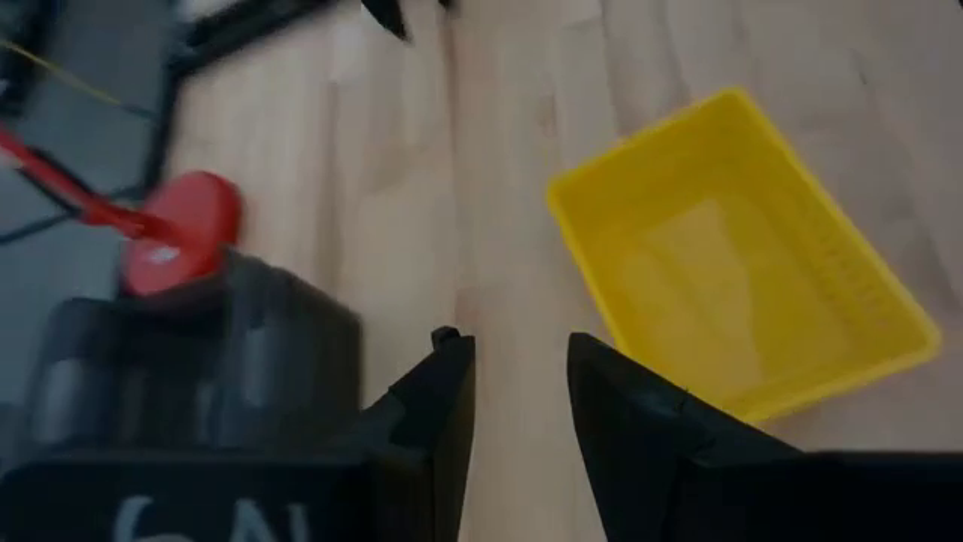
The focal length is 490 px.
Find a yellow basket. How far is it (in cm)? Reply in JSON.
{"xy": [750, 295], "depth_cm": 29.7}
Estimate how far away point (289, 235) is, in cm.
48.6
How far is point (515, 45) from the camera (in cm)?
45.3
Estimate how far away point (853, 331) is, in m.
0.266
